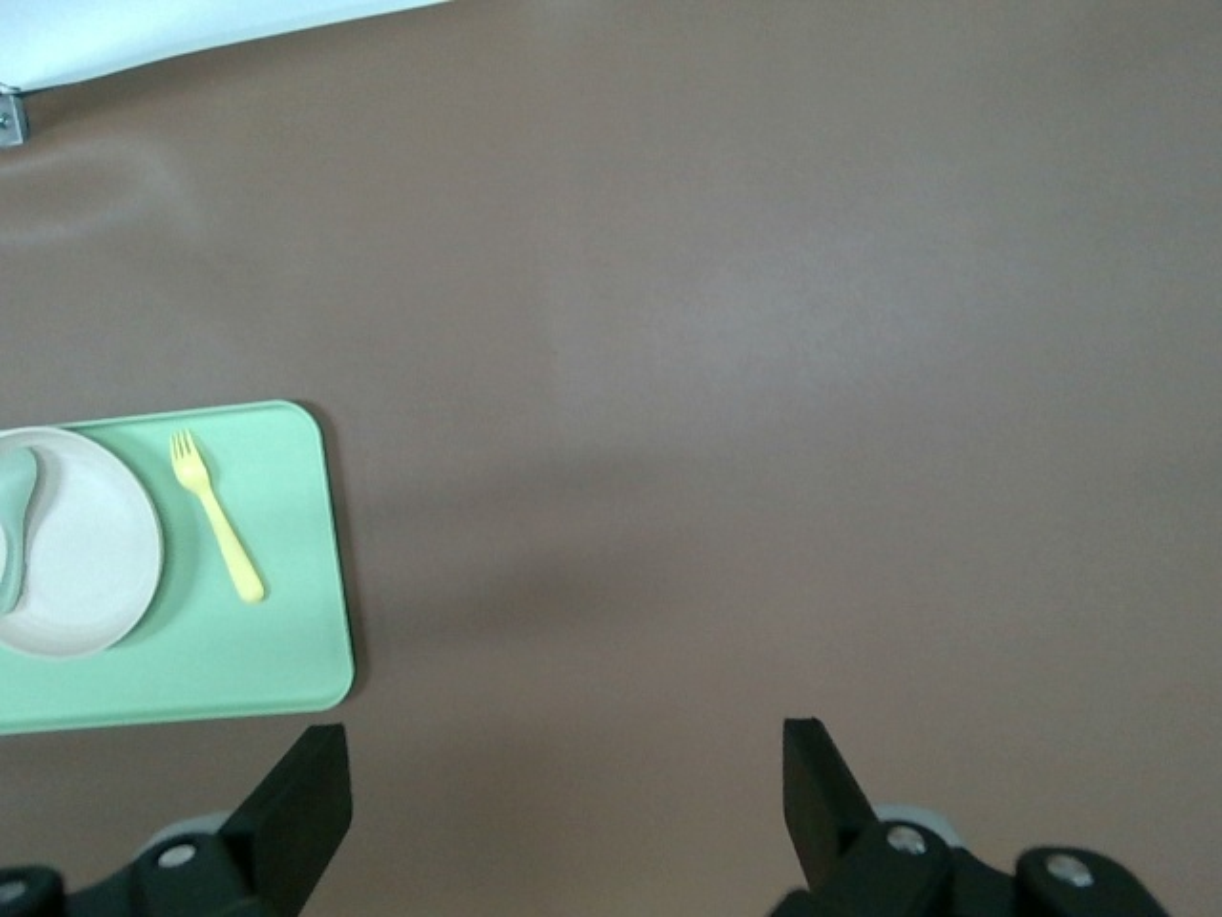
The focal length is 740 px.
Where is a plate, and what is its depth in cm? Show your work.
Location: (90, 526)
Endpoints: (81, 436), (81, 656)
Span in the image = 656 - 436 = 220 px
Physical span: about 19.1 cm
Distance from the camera = focal length * physical span / span in the image = 740 * 19.1 / 220 = 64.2 cm
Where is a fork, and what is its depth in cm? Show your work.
Location: (184, 457)
Endpoints: (174, 435), (254, 603)
Span in the image = sqrt((254 - 174)^2 + (603 - 435)^2) = 186 px
Physical span: about 15.7 cm
Distance from the camera = focal length * physical span / span in the image = 740 * 15.7 / 186 = 62.5 cm
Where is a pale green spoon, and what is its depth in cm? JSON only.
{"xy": [20, 467], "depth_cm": 60.7}
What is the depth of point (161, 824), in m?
0.662
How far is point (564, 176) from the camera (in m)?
0.582
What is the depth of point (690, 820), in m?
0.627
